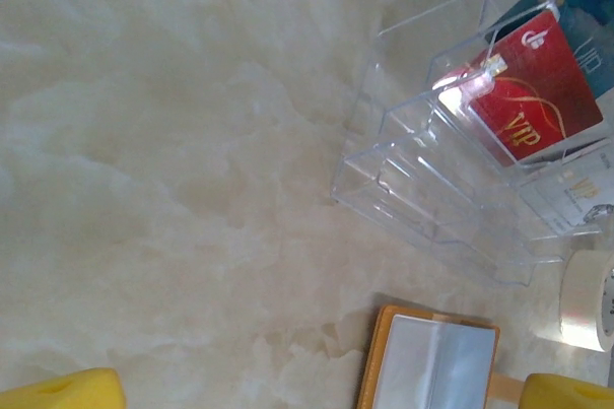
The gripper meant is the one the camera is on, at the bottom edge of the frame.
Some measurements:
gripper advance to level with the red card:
138 millimeters
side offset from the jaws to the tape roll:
Right: 296 millimeters
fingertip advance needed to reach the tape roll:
292 millimeters
